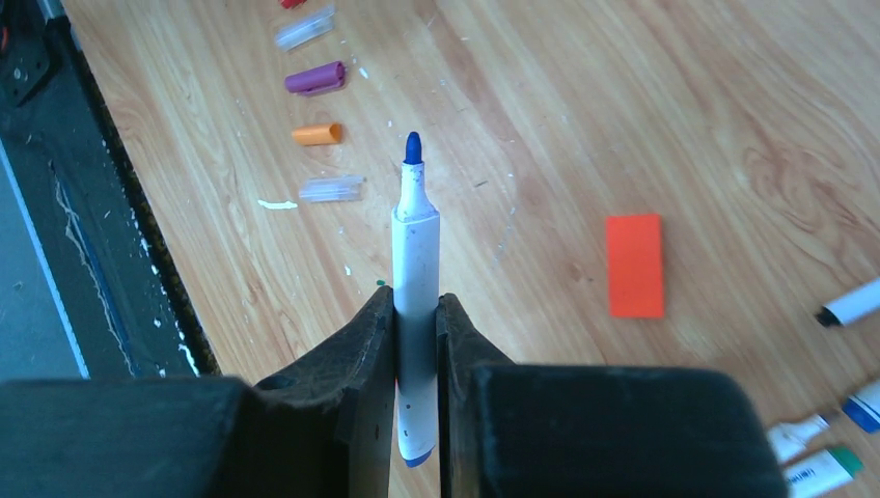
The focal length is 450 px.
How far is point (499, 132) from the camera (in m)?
0.250
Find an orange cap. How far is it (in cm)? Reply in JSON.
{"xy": [319, 134], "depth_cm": 28.2}
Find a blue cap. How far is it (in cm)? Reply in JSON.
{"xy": [856, 410], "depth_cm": 18.8}
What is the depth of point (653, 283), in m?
0.212
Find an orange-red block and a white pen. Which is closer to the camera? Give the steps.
Orange-red block: at (633, 232), depth ≈ 21.4 cm
White pen: at (413, 215), depth ≈ 10.7 cm
Comparison: 10.7 < 21.4
Closer: white pen
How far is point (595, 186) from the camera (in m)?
0.232
